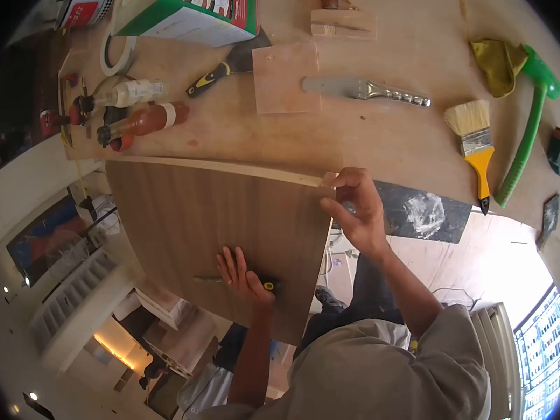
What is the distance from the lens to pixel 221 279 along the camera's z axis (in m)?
0.526

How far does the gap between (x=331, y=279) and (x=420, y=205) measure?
3.382ft

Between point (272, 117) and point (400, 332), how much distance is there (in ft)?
1.923

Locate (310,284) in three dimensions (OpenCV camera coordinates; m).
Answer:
(0.067, 0.162, 0.445)

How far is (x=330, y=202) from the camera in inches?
12.67

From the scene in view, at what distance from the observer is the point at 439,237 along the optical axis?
0.654 m

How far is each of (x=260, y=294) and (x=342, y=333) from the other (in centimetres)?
26.8

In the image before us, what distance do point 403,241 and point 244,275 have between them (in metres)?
1.130

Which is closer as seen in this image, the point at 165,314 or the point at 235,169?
the point at 235,169

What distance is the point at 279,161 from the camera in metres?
0.414

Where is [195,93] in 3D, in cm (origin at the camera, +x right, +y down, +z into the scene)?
(-17.0, -23.7, 36.3)

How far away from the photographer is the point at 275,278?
477 millimetres

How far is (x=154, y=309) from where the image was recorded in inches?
77.49

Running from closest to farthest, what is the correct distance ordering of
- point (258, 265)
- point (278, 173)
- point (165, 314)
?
point (278, 173) → point (258, 265) → point (165, 314)

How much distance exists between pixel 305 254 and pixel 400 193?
1.518ft

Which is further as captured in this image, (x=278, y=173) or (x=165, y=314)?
(x=165, y=314)

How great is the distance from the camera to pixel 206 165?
39.9 cm

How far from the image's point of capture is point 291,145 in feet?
1.277

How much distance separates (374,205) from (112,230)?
2932mm

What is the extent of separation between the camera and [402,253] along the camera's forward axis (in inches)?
47.85

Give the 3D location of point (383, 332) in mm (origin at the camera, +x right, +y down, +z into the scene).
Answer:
(262, 306, 431)

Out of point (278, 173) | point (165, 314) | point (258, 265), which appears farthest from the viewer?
point (165, 314)
